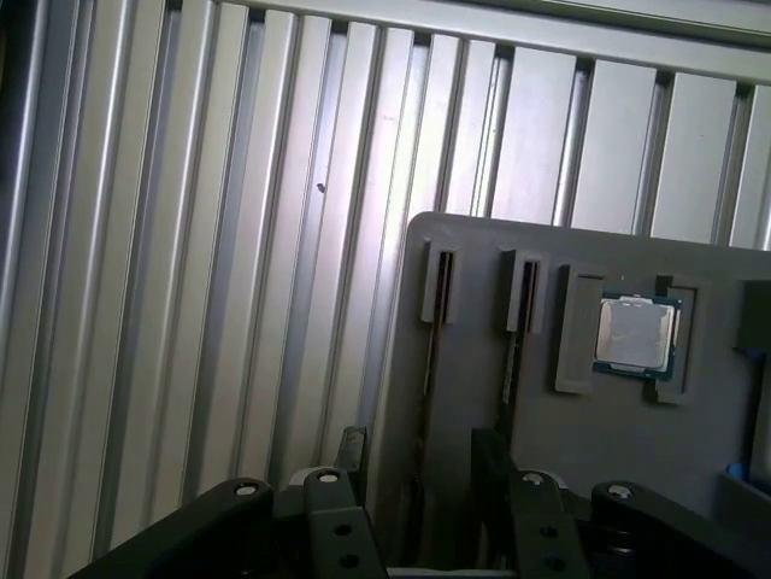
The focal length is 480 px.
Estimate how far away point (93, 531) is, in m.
0.23
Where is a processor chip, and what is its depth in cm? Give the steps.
Location: (639, 326)
Endpoints: (597, 330), (675, 340)
Apparent size = √((675 − 597)² + (340 − 330)²) = 79 px
Physical size ≈ 3.4 cm
Depth = focal length × physical size / apparent size = 480 × 3.4 / 79 = 20.7 cm
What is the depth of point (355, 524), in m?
0.09
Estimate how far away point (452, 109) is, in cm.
22.8
